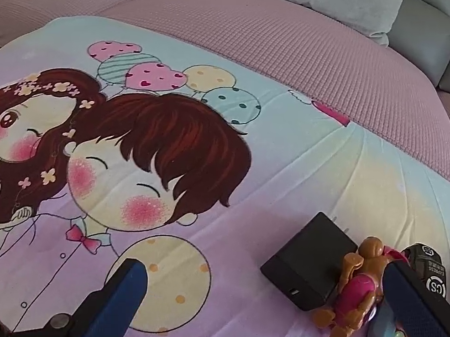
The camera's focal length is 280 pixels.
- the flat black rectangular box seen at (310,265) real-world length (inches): 2.2
